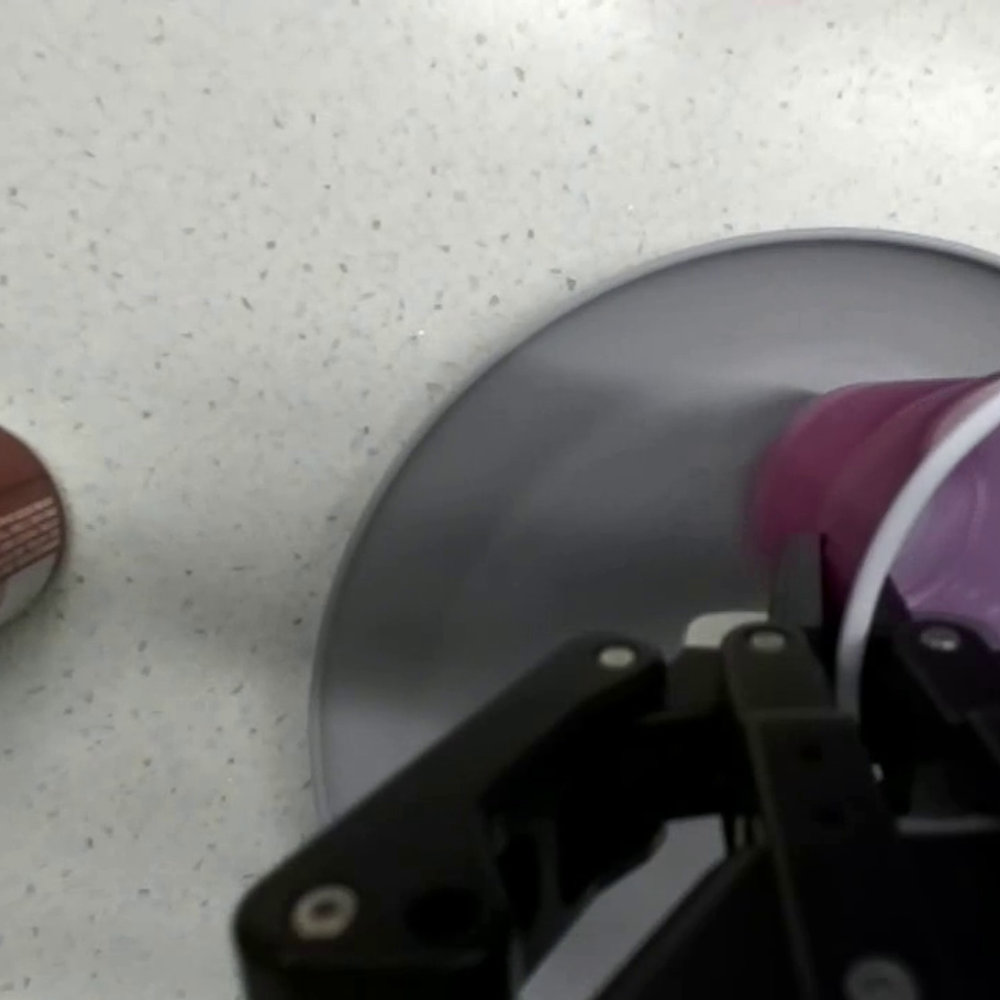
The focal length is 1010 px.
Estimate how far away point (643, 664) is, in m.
0.120
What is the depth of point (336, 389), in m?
0.261
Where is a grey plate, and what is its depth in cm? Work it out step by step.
Position in the image: (549, 522)
Edges: (313, 719), (948, 243)
Apparent size = √((948 - 313)² + (719 - 243)²) = 794 px
Actual size ≈ 20.2 cm
Distance = focal length · actual size / apparent size = 1010 · 20.2 / 794 = 25.7 cm
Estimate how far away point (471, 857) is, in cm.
8.8
